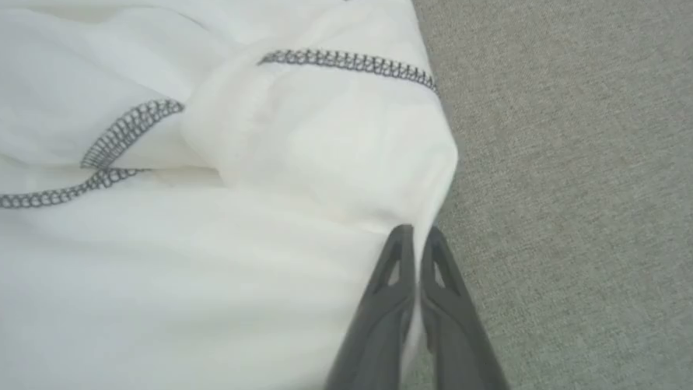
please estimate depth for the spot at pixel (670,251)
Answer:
about 12.6 cm
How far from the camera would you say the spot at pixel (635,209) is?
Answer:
about 13.3 cm
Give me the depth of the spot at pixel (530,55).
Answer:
about 16.0 cm
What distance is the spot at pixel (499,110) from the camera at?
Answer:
about 15.2 cm
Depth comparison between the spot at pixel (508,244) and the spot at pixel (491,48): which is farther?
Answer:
the spot at pixel (491,48)
